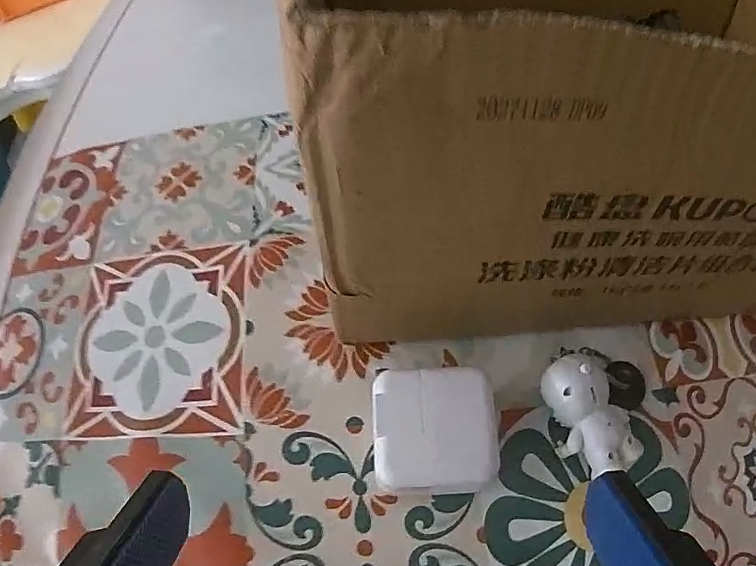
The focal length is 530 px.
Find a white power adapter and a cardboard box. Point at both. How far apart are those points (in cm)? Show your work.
White power adapter: pixel (433, 420), depth: about 18.3 cm
Cardboard box: pixel (519, 159), depth: about 12.8 cm
Offset across the image: about 7.7 cm
Depth offset = 18.3 - 12.8 = 5.5 cm
Total distance = sqrt(offset across the image^2 + depth offset^2) = sqrt(7.7^2 + 5.5^2) = 9.5 cm
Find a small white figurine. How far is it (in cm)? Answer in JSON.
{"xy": [576, 381], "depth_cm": 18.8}
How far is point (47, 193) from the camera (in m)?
0.281
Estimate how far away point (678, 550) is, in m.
0.077
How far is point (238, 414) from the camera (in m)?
0.214
